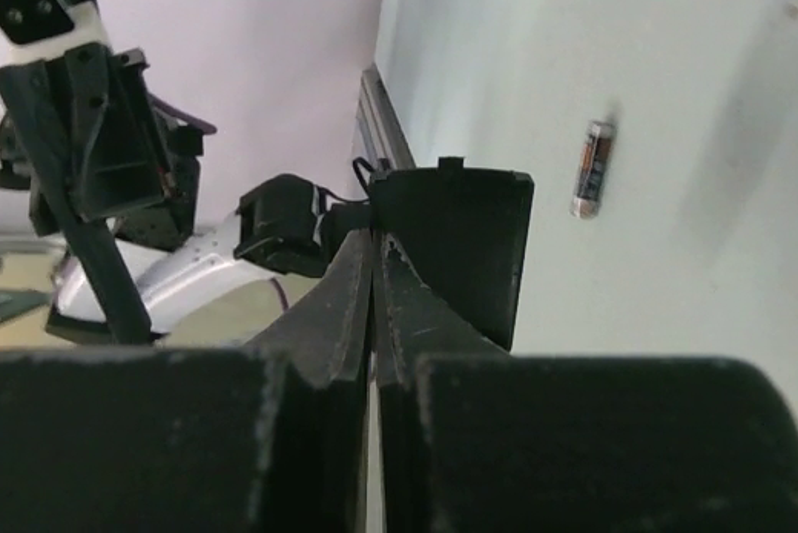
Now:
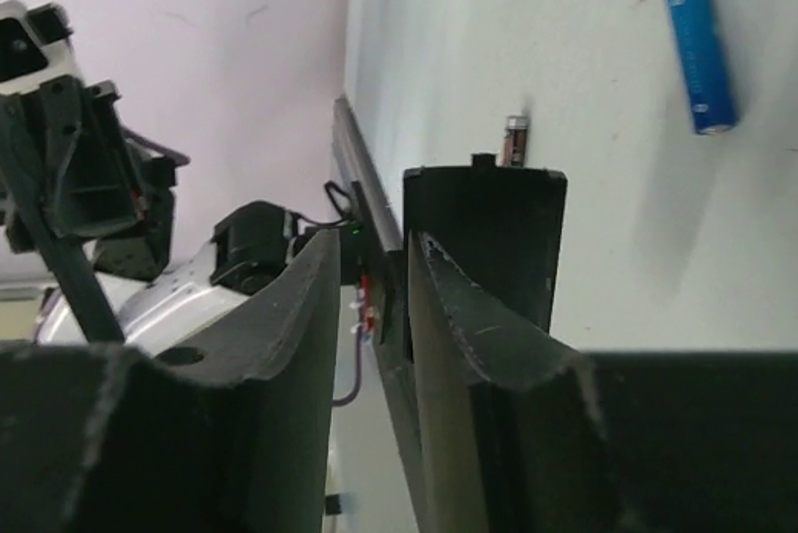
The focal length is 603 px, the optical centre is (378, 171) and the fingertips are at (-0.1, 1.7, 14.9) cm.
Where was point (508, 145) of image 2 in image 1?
[590, 152]
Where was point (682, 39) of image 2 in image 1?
out of view
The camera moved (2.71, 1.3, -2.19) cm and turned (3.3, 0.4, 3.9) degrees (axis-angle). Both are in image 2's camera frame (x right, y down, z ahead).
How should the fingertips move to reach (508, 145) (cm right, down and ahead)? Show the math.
In image 1: (590, 152)
Lens distortion: small
Corrected for the turn = (590, 152) rotated by (-3.3, -0.4, -3.9) degrees = (585, 173)
Shift in x = 585 - 508 = 77 px
Pixels from centre = 585 - 378 = 207 px
Depth = (focal length * move right - pixels from centre * move ahead) / shift = (603 * 2.71 - 207 * (-2.19)) / 77 = (1634.13 - (-453.33)) / 77 = 2087.46 / 77 = 27.1 cm
Right of the camera = (x - centre x) * depth / focal length = (508 - 378) * 27.1 / 603 = 5.8 cm
Down from the camera = (y - centre y) * depth / focal length = (145 - 171) * 27.1 / 603 = -1.2 cm
From the fingertips = (right, down, depth) - fingertips = (5.8, -1.2, 27.1) - (-0.1, 1.7, 14.9) = (5.9, -2.9, 12.2) cm
Would closing now pinch that exact spot? no
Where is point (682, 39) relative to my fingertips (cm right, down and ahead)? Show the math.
In image 1: out of view, so can't triangulate
Depth by eye ≈ 16.3 cm
Right of the camera = (x - centre x) * depth / focal length = (682 - 378) * 16.3 / 603 = 8.2 cm
Down from the camera = (y - centre y) * depth / focal length = (39 - 171) * 16.3 / 603 = -3.6 cm
From the fingertips = (right, down, depth) - fingertips = (8.2, -3.6, 16.3) - (-0.1, 1.7, 14.9) = (8.3, -5.3, 1.4) cm
Would closing now pinch that exact spot? no
